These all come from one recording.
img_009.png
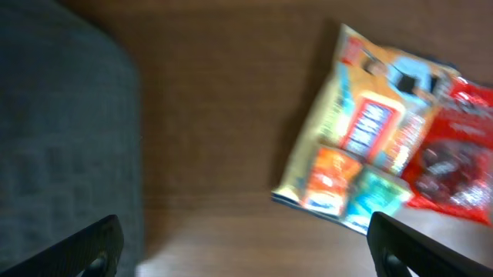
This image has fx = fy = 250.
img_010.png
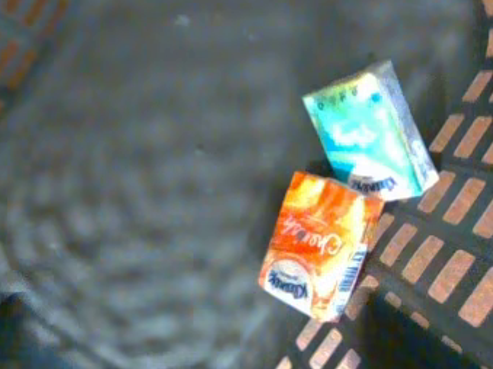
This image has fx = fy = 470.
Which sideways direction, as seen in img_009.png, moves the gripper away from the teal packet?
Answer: left
